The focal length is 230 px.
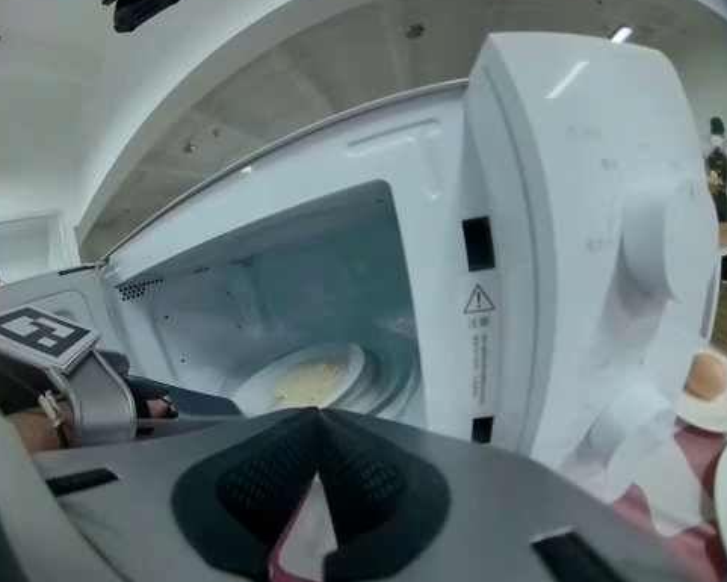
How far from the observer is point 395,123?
87 millimetres

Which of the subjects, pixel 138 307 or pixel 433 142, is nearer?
pixel 433 142

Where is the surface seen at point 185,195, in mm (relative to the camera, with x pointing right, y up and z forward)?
(-109, 60, 109)

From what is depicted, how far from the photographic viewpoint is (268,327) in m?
0.412

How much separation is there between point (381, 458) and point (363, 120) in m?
0.133

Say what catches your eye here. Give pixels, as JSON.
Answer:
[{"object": "knob", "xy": [677, 245]}]

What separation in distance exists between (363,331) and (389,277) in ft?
0.343

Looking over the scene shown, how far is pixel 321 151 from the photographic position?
0.311 feet

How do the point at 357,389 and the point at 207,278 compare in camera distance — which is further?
the point at 207,278

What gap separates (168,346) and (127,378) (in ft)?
0.538

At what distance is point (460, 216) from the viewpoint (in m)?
0.094

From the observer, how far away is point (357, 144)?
0.301 ft

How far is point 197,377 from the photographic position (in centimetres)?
25.2

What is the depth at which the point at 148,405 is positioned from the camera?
93 millimetres

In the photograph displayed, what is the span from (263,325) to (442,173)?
0.406 metres

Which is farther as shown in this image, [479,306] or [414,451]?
[479,306]

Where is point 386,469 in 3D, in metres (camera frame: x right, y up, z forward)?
(0.009, -0.059, 0.066)

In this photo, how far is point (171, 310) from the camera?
0.230 m
